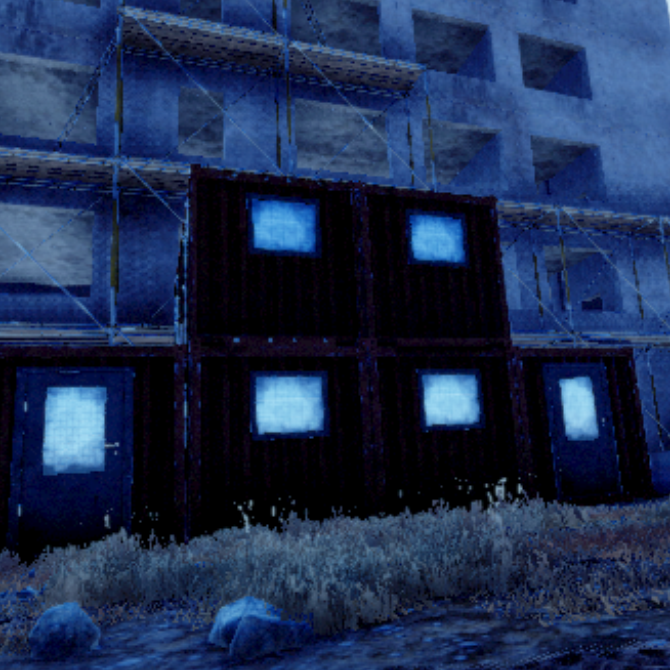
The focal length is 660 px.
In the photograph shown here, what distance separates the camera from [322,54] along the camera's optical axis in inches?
726

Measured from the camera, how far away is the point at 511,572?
3781mm

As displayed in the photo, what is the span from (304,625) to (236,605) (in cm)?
43

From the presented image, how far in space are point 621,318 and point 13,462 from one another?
723 inches

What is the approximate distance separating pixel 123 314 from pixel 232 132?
5.89 metres

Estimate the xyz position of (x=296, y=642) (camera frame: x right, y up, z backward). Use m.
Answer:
(-0.14, -1.32, -2.89)

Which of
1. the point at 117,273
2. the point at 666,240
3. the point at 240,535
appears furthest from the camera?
the point at 666,240

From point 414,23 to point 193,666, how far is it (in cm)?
2378

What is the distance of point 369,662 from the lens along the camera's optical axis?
249 centimetres

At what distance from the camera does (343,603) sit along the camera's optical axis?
10.7 feet

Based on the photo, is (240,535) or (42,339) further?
(42,339)

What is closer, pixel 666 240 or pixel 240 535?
pixel 240 535

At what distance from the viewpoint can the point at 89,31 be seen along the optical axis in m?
18.4

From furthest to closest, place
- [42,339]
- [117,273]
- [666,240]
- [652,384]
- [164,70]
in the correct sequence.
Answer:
[666,240] > [652,384] > [164,70] > [117,273] > [42,339]

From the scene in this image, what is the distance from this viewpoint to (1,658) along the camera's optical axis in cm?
335

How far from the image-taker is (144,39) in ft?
59.0

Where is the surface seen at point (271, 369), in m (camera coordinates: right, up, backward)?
(-0.80, -0.47, -9.37)

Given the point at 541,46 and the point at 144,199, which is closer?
the point at 144,199

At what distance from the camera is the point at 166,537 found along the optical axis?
8.55m

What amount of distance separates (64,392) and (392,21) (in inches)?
679

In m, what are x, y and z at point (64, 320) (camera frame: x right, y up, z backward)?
(-6.17, 0.36, -16.60)

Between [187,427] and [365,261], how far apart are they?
11.5 ft

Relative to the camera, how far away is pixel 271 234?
982 centimetres
